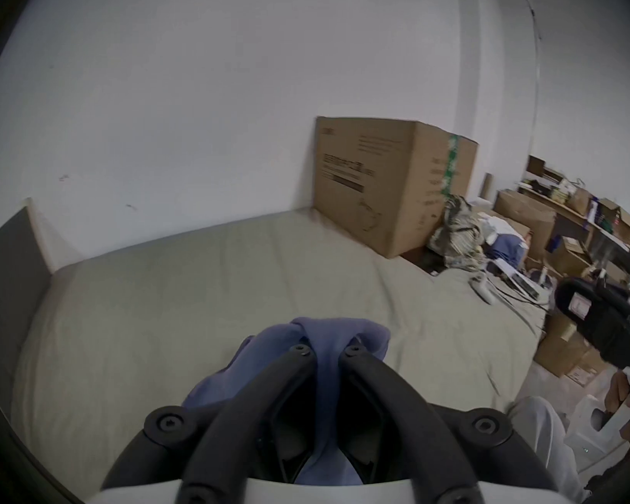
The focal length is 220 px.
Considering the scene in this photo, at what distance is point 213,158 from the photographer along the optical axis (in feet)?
2.740

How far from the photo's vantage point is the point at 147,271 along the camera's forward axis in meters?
0.637

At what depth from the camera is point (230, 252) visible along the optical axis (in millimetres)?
767

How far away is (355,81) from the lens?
93.2 cm

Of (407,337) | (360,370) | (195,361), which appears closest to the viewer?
(360,370)

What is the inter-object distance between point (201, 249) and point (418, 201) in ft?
2.718

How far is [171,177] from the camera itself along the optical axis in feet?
2.542

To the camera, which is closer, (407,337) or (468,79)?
(407,337)

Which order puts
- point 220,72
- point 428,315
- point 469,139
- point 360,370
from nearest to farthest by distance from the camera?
point 360,370 < point 428,315 < point 220,72 < point 469,139

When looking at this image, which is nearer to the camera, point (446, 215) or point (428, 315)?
point (428, 315)

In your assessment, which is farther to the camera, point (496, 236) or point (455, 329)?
point (496, 236)

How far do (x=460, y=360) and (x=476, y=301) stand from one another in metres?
0.267

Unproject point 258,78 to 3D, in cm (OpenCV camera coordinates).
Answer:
(-26.0, -74.8, 73.3)

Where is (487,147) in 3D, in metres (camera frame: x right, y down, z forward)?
(1.867, -1.128, 1.689)

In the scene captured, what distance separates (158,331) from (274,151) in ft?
2.884

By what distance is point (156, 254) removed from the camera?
72.8cm

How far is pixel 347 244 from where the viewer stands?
85.9 cm

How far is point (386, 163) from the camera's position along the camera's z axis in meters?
0.682

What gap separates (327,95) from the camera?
919 mm

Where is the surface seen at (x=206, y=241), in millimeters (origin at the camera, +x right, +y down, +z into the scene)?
(-446, -38, 830)

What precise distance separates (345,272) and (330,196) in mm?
474

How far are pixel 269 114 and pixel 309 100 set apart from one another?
0.217m

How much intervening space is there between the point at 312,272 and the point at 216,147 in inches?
26.52
